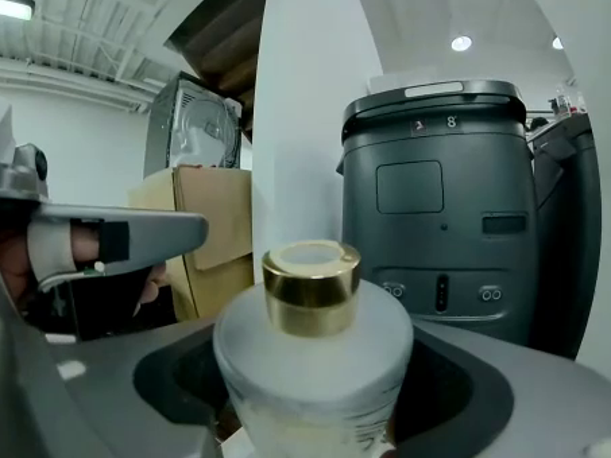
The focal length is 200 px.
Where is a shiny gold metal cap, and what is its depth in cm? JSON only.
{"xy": [312, 284], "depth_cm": 6.6}
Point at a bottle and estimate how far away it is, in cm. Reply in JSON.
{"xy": [314, 385], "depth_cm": 5.7}
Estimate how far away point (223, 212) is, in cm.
52.4
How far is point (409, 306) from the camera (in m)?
0.451
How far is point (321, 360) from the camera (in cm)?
6.5
